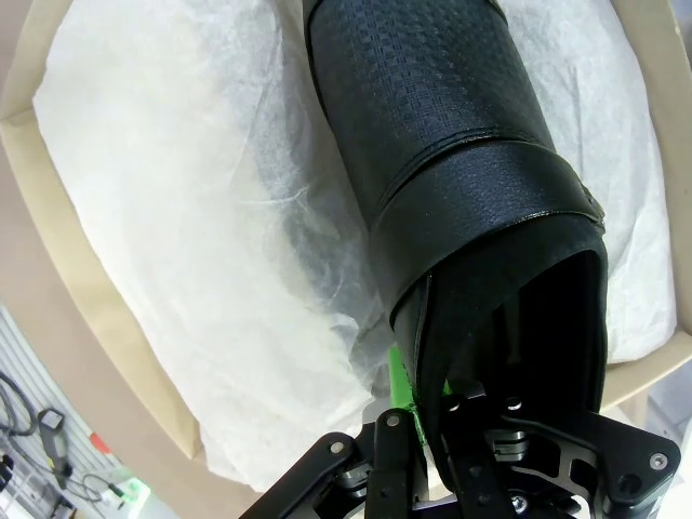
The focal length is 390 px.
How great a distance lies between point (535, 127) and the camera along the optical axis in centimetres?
10.0

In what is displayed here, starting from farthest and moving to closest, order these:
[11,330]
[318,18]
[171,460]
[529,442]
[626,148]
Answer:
[11,330] → [171,460] → [626,148] → [318,18] → [529,442]

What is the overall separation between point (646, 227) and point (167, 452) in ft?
1.566

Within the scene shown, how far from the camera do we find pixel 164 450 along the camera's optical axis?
14.65 inches

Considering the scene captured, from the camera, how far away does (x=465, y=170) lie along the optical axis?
0.090 metres

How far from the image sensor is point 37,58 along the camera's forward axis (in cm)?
18.9

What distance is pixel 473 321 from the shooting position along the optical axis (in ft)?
0.281

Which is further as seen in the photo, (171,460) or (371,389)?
(171,460)

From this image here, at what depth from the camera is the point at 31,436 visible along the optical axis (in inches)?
22.25

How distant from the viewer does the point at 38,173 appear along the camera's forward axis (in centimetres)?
22.2

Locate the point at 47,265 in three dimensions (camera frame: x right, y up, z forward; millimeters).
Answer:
(-282, 0, 292)

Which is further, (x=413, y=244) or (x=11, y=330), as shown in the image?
(x=11, y=330)

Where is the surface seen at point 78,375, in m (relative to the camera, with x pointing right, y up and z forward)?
(-0.289, -0.118, 0.339)

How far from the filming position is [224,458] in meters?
0.255

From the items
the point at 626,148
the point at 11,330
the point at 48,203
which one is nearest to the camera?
the point at 626,148

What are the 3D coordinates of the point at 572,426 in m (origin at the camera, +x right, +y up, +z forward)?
(0.058, -0.041, 0.084)

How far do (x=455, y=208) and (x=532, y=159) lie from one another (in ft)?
0.083

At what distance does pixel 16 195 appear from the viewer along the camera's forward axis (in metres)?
0.267

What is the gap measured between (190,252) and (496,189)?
0.159 meters

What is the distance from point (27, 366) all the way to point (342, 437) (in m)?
0.709

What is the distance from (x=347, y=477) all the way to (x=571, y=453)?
60mm

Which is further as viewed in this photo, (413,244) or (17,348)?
(17,348)

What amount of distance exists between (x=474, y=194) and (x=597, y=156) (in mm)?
121
